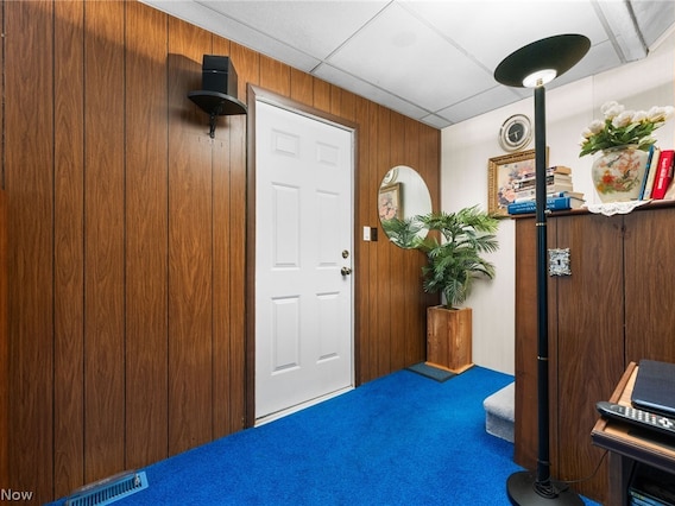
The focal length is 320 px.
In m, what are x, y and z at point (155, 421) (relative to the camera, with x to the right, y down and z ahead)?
(-0.95, 0.88, 1.70)

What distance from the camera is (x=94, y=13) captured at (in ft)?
5.08

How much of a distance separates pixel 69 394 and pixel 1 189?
929 mm

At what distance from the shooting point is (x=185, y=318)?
1.79 metres

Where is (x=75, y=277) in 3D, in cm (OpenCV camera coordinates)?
(-121, 11, 151)

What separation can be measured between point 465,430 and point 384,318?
1052mm

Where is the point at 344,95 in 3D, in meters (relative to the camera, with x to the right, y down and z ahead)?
(0.05, -1.24, 2.53)

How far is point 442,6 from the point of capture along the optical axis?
1.69 meters

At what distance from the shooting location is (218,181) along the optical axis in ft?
6.26

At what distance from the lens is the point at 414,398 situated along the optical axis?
2.37m

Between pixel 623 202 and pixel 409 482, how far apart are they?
5.06ft

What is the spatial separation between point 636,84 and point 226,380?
328cm

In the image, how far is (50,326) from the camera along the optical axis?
1.45 meters

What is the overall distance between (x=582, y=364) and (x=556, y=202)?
0.73m

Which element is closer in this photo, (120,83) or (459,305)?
(120,83)

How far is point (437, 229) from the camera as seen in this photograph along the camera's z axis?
3077 mm

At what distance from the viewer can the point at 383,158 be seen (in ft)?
9.19

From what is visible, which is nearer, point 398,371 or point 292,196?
point 292,196

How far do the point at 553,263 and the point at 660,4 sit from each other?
152 cm

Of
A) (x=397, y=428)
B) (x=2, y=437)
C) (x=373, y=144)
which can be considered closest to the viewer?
(x=2, y=437)

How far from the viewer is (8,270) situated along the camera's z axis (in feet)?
4.47

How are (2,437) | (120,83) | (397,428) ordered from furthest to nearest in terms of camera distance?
(397,428), (120,83), (2,437)

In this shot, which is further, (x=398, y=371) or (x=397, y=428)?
(x=398, y=371)
